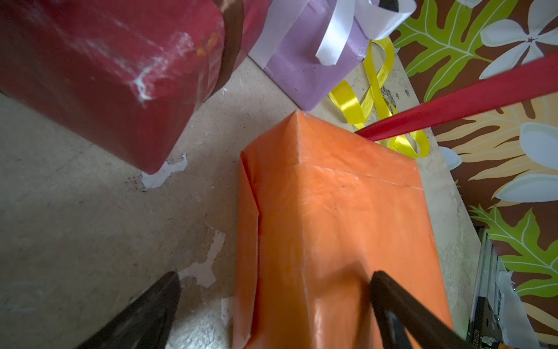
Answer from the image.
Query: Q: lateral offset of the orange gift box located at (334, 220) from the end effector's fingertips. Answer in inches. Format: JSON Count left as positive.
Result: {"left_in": -1.1}
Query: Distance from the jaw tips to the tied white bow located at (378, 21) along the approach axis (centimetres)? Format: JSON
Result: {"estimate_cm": 12.2}
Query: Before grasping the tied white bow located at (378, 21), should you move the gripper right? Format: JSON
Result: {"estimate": true}
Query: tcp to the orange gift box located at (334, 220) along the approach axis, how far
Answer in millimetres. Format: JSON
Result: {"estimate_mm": 17}
